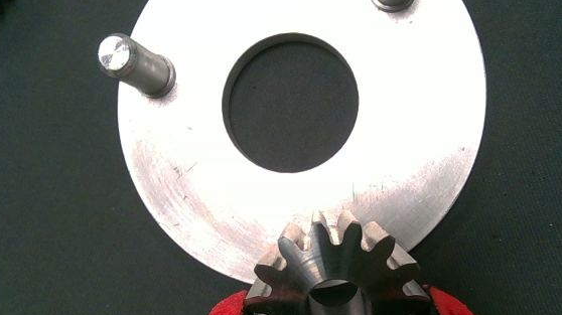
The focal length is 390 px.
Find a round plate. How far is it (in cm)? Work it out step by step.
Position in the image: (400, 171)
Edge pixels: (119, 123), (482, 123)
Size in pixels = 482 - 119 = 363 px
Actual size ≈ 13.0 cm
Depth = focal length × actual size / size in pixels = 390 × 13.0 / 363 = 14.0 cm
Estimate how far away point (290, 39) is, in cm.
14.1
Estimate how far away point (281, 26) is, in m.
0.14
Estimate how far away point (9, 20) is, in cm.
15.9
